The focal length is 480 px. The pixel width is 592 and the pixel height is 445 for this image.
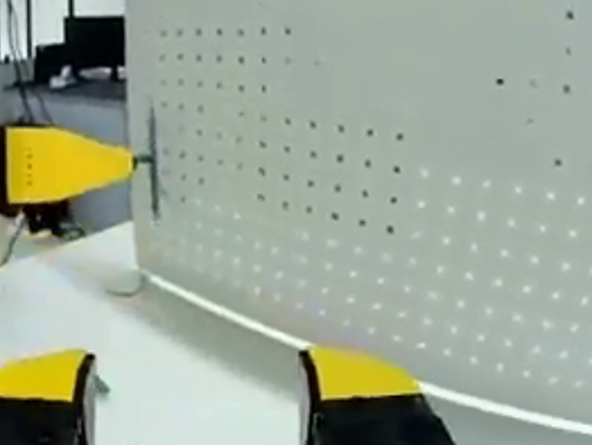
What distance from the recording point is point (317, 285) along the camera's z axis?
45.5cm

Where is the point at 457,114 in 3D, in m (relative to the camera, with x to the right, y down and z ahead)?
(0.123, -0.075, 0.339)

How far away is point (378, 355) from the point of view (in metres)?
0.443

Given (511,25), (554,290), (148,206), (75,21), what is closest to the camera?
(511,25)

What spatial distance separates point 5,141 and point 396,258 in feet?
1.075

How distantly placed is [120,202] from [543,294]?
7.164 feet

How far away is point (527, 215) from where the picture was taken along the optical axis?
0.335m

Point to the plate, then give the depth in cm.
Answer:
(484, 186), 34.5 cm

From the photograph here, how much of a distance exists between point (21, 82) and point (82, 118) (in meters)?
0.850

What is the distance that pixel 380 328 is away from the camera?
17.05 inches

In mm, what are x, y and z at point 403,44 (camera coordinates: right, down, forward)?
(86, -131, 340)

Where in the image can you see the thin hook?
(152, 166)

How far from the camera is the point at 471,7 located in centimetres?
30.5

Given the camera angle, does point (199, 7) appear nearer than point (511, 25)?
No

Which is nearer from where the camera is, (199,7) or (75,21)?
(199,7)

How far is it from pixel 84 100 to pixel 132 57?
6.403 feet

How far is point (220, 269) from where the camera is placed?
516mm

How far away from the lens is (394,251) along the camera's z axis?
1.320ft

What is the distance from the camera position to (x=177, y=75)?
0.463m
